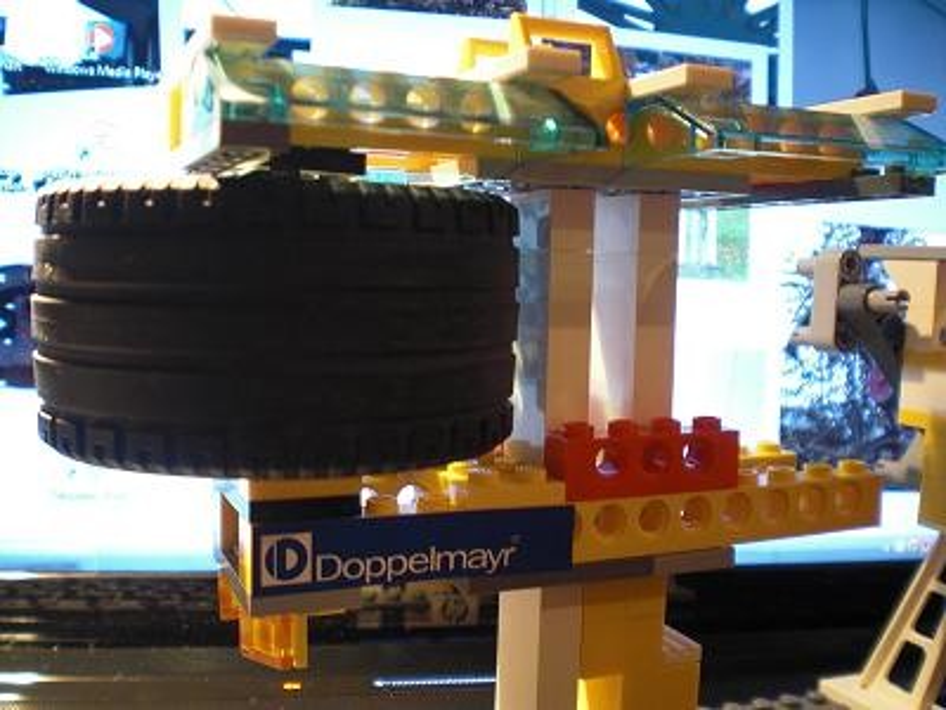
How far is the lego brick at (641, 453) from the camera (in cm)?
16.7
